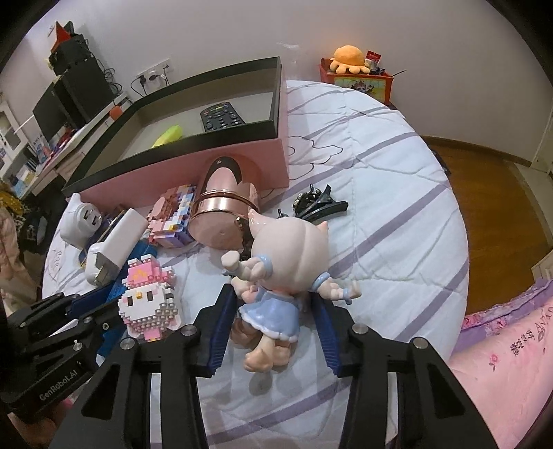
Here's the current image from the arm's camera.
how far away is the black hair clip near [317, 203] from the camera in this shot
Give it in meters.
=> 0.141 meters
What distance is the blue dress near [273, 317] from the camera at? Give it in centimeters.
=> 9.5 centimeters
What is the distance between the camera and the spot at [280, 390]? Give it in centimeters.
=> 9.2 centimeters
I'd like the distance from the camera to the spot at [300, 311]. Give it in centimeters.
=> 10.4 centimeters
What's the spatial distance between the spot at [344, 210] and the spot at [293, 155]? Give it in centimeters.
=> 7.6 centimeters
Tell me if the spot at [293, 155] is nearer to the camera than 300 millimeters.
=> Yes
